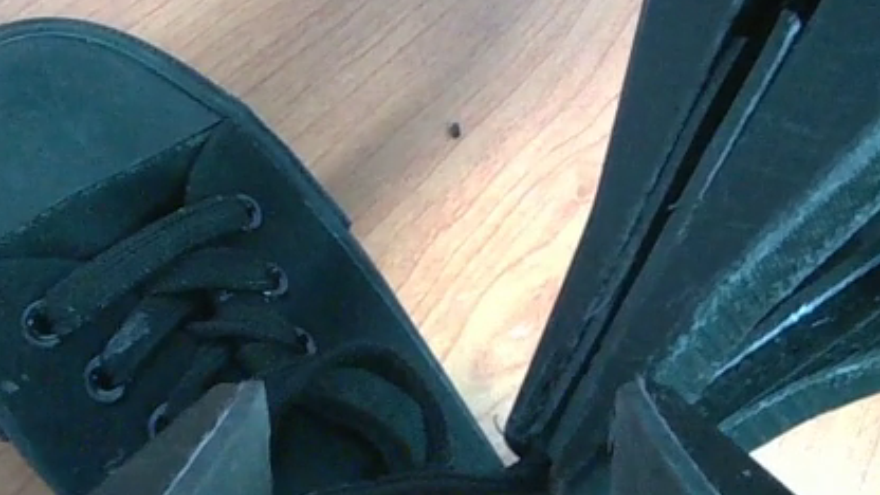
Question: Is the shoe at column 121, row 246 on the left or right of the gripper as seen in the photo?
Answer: left

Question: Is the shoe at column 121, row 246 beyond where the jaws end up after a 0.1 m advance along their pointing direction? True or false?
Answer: false

